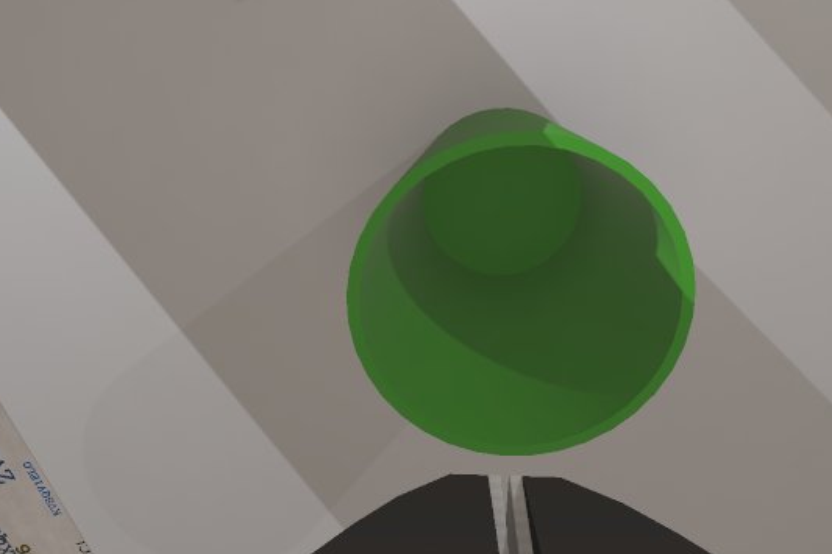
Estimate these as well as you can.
jaw tips to the cup at (520, 287) forward along the tool axis: 19.5 centimeters.
tool tip to the surface at (32, 275) along axis: 21.3 centimeters.
the surface at (152, 482) L/R of the gripper: Left.
the cup at (520, 287) left or right of hand: Right.
lateral correction for the surface at (32, 275): Left.
the surface at (533, 174) lateral side vs the fingertips: Right.
gripper approach offset of the surface at (152, 482): 21.2 centimeters.
